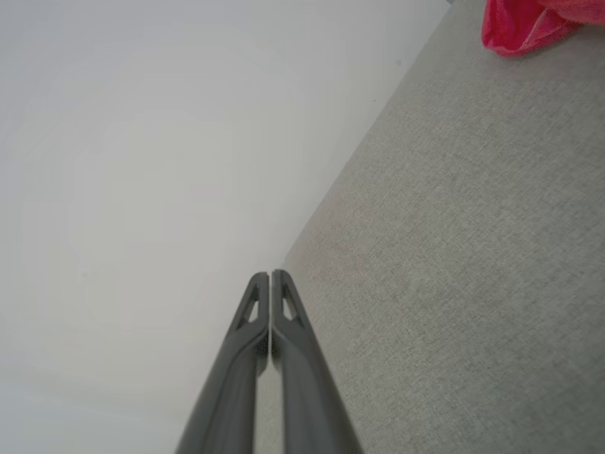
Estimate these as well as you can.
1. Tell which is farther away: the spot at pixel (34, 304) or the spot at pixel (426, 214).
the spot at pixel (34, 304)
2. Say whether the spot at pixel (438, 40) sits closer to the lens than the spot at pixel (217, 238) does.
yes
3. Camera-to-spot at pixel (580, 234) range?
0.147 metres
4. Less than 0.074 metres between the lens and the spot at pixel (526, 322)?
no
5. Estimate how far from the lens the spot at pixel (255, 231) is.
0.652 metres
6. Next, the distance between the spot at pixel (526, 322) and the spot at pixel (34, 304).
0.794 metres
